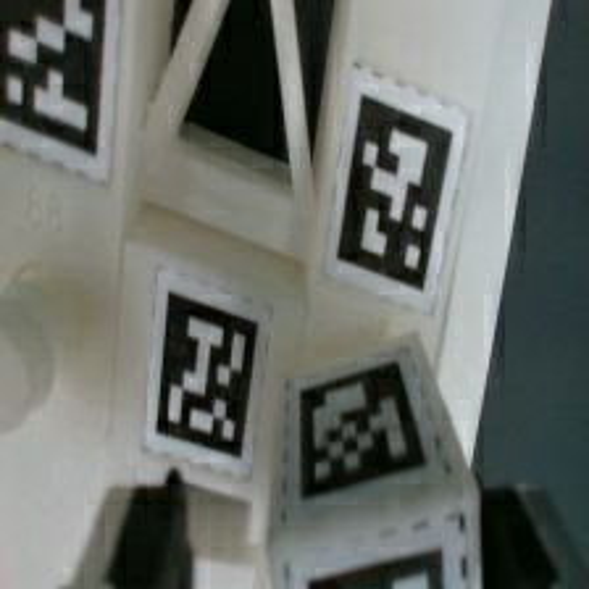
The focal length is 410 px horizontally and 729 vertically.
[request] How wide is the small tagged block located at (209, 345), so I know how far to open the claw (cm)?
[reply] 2.5cm
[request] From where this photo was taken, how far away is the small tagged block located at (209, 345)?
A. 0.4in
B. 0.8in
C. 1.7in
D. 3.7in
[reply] D
